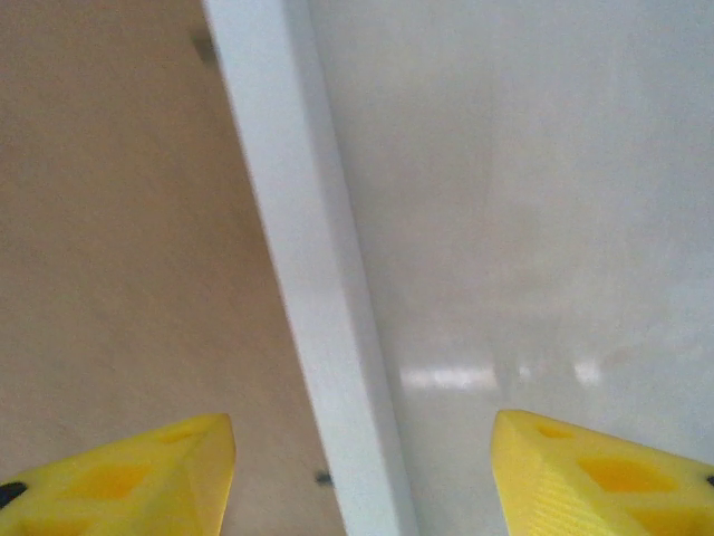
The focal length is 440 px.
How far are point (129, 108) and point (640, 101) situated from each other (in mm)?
147

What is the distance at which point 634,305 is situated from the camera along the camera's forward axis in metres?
0.127

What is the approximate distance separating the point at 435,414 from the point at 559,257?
0.218ft

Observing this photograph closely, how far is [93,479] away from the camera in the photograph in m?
0.069

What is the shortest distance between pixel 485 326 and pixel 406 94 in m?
0.074

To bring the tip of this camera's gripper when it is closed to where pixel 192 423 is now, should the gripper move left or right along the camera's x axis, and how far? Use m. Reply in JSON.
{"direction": "left", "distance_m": 0.032}

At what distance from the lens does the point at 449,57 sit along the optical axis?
0.117 m

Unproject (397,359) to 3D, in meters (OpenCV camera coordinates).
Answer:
(0.015, 0.030, 0.147)

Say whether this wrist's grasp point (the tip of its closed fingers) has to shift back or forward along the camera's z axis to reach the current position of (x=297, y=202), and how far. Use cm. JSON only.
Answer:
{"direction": "forward", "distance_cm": 3.1}

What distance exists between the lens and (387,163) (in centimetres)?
12.8

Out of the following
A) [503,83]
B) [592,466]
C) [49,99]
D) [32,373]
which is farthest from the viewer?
[32,373]

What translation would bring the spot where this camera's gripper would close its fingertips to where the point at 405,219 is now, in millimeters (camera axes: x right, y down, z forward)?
(15, -50, 39)

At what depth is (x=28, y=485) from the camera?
0.209 feet

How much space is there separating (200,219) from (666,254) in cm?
14.1

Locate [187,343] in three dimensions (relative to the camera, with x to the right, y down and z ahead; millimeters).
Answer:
(-60, 27, 161)

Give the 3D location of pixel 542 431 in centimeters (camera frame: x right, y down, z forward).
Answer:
(3.5, 2.9, 7.9)

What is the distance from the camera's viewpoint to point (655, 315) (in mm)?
127

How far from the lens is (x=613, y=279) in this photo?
12.6 centimetres

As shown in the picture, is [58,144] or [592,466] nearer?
[592,466]

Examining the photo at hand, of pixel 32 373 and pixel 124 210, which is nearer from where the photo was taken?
pixel 124 210

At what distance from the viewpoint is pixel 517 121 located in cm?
11.8

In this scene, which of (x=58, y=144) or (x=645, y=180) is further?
(x=58, y=144)

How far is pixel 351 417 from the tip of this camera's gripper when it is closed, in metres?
0.051

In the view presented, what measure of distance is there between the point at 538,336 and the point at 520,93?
0.072 metres

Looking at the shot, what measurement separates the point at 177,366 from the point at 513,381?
120mm

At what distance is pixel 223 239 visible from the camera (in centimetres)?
14.5

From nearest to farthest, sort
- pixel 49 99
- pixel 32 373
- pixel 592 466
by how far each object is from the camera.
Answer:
pixel 592 466, pixel 49 99, pixel 32 373
